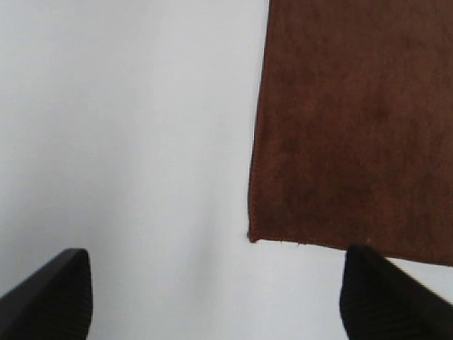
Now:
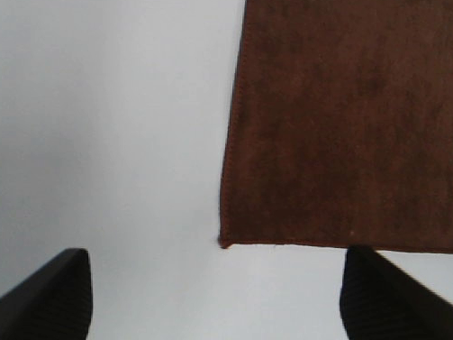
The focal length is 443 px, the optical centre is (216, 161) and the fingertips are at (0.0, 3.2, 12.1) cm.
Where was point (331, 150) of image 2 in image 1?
[345, 165]
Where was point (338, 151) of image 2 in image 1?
[350, 167]
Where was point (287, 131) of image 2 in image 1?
[304, 146]
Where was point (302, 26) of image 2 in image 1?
[312, 64]
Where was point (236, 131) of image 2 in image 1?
[260, 143]
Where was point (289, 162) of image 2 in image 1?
[307, 173]
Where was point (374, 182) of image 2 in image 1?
[386, 196]
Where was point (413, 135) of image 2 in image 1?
[420, 158]
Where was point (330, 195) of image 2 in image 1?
[345, 204]
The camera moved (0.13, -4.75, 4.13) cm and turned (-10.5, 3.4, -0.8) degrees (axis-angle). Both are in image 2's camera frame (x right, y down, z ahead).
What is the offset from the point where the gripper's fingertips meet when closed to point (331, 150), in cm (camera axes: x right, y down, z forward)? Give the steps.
Match in image 1: (345, 165)
Lens distortion: small
Corrected for the turn = (345, 165) rotated by (10.5, -3.4, 0.8) degrees = (319, 85)
Parallax in y = 85 − 150 = -65 px
Pixels from centre = 85 − 161 = -76 px
Depth = (focal length × move down − pixels from centre × move ahead) / parallax = (443 × (-4.75) − (-76) × 4.13) / (-65) = (-2104.25 − (-313.88)) / (-65) = -1790.37 / (-65) = 27.5 cm
Right of the camera = (x − centre x) × depth / focal length = (331 − 216) × 27.5 / 443 = 7.1 cm
Down from the camera = (y − centre y) × depth / focal length = (150 − 161) × 27.5 / 443 = -0.7 cm
From the fingertips = (right, down, depth) − fingertips = (7.1, -0.7, 27.5) − (0.0, 3.2, 12.1) = (7.1, -3.9, 15.4) cm
Would closing now pinch that exact spot? no
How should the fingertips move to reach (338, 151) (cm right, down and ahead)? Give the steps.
Match in image 1: (350, 167)
Lens distortion: small
Corrected for the turn = (350, 167) rotated by (10.5, -3.4, 0.8) degrees = (324, 87)
Parallax in y = 87 − 151 = -64 px
Pixels from centre = 87 − 161 = -74 px
Depth = (focal length × move down − pixels from centre × move ahead) / parallax = (443 × (-4.75) − (-74) × 4.13) / (-64) = (-2104.25 − (-305.62)) / (-64) = -1798.63 / (-64) = 28.1 cm
Right of the camera = (x − centre x) × depth / focal length = (338 − 216) × 28.1 / 443 = 7.7 cm
Down from the camera = (y − centre y) × depth / focal length = (151 − 161) × 28.1 / 443 = -0.6 cm
From the fingertips = (right, down, depth) − fingertips = (7.7, -0.6, 28.1) − (0.0, 3.2, 12.1) = (7.7, -3.8, 16.0) cm
Would closing now pinch that exact spot? no
